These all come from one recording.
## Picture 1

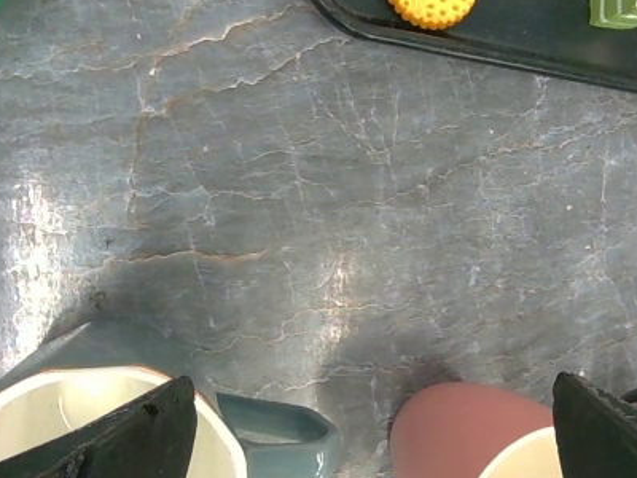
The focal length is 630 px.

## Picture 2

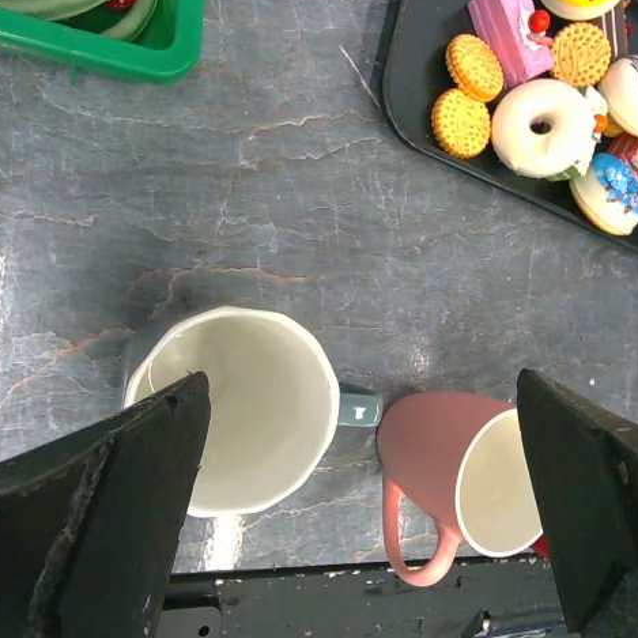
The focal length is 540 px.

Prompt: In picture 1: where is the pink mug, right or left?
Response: right

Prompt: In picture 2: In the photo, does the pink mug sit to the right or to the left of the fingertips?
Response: right

